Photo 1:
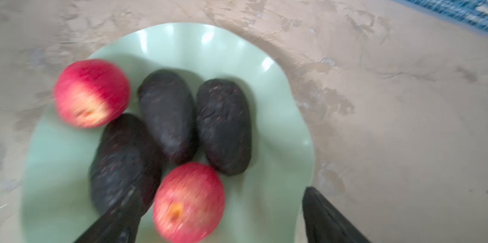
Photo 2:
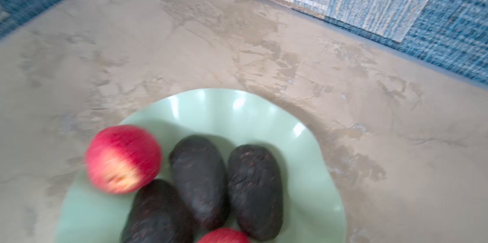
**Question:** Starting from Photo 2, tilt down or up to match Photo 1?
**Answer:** Down.

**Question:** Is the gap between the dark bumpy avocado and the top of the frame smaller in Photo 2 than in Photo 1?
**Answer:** No.

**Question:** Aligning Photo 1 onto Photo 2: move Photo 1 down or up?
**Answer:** Down.

